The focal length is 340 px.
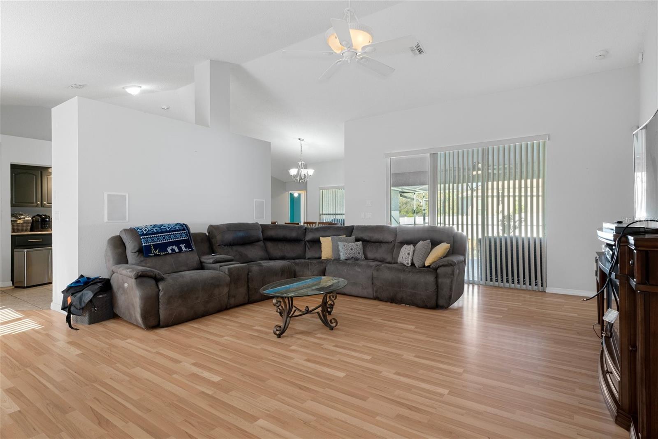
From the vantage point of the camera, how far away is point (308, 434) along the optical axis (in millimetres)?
1723

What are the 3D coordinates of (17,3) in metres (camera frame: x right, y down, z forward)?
(-2.90, -2.01, 3.17)

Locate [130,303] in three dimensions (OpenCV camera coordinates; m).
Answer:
(-1.98, 0.84, 3.40)

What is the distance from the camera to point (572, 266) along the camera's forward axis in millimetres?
4703

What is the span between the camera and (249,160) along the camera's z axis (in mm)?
6094

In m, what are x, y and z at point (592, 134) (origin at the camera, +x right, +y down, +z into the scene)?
(3.51, -1.13, 4.52)

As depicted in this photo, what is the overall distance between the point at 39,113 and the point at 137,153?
3248mm

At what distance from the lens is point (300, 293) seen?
310 centimetres

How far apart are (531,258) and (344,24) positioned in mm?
4221

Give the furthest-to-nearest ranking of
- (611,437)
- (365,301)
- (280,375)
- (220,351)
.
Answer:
(365,301)
(220,351)
(280,375)
(611,437)

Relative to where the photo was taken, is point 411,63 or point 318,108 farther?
point 318,108

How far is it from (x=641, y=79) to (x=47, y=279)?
29.4 ft

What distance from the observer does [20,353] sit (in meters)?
2.78

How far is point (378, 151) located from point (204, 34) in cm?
351

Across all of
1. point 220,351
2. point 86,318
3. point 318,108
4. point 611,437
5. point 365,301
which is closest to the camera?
point 611,437

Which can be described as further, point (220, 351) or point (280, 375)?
point (220, 351)

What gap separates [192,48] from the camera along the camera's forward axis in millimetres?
4656

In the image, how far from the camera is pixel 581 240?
15.2 feet

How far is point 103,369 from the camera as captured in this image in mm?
2471

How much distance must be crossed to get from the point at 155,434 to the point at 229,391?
1.62 feet

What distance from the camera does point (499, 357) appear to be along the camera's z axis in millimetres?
2648

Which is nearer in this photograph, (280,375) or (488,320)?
(280,375)

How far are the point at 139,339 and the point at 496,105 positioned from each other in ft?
18.3
